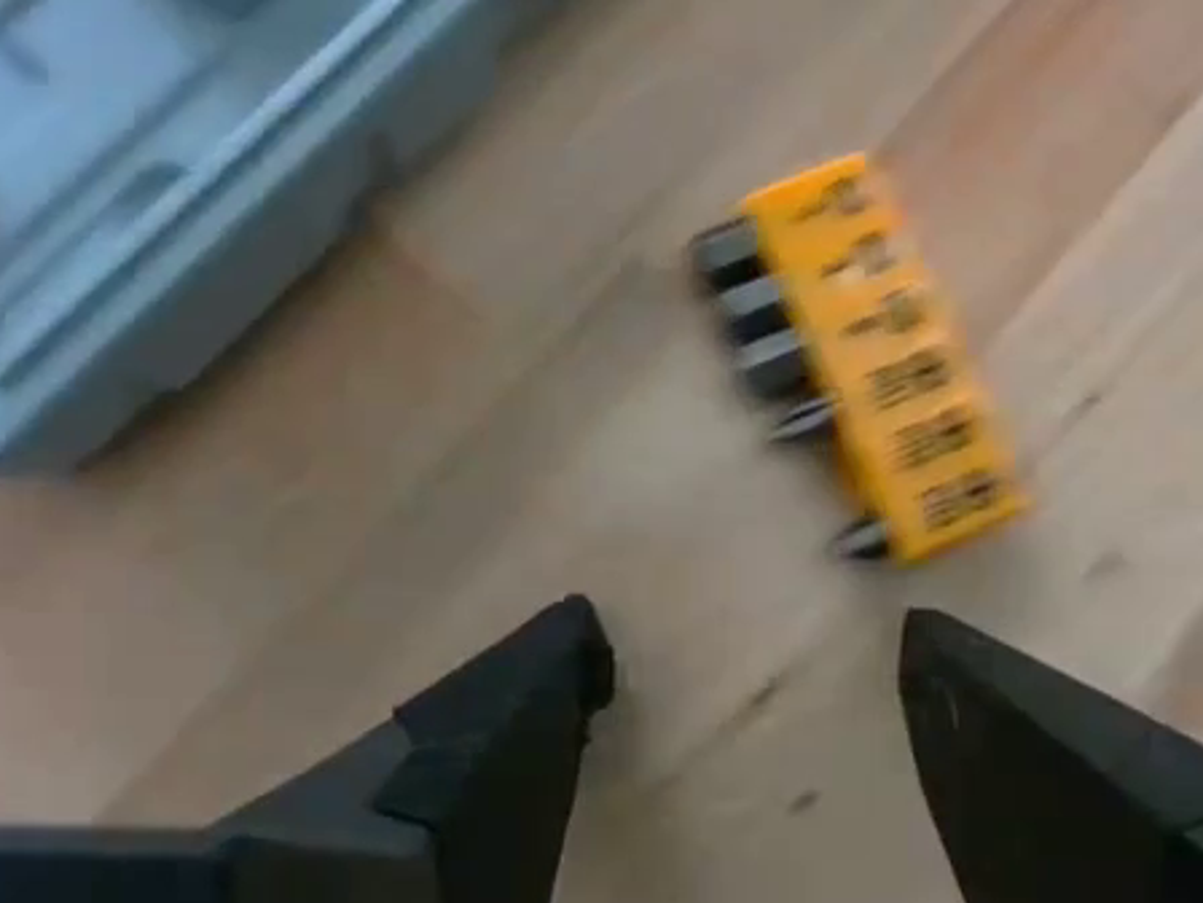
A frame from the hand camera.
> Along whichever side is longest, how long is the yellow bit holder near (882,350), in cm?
4.9 cm.
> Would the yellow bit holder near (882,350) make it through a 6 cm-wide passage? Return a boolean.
true
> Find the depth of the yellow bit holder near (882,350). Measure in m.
0.105 m.
